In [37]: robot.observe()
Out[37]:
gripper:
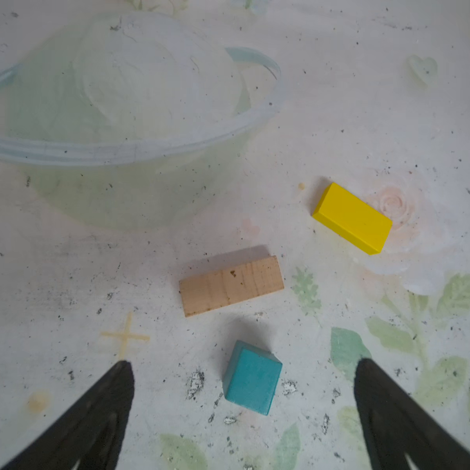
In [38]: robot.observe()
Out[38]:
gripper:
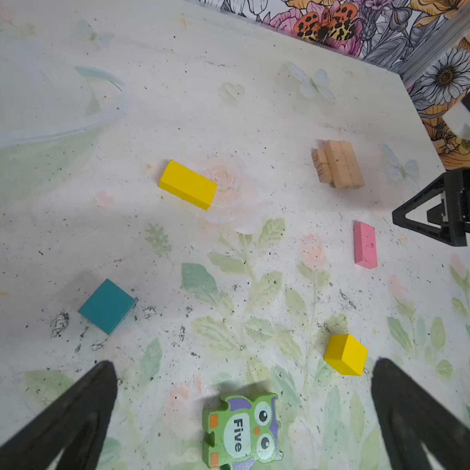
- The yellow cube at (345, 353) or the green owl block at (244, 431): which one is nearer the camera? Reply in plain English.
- It's the green owl block.
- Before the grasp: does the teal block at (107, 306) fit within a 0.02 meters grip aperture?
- no
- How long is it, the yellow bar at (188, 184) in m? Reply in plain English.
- 0.061 meters.
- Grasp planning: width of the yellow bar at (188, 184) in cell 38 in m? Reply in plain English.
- Close to 0.033 meters.
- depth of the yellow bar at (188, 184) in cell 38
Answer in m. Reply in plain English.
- Somewhere near 0.300 meters.
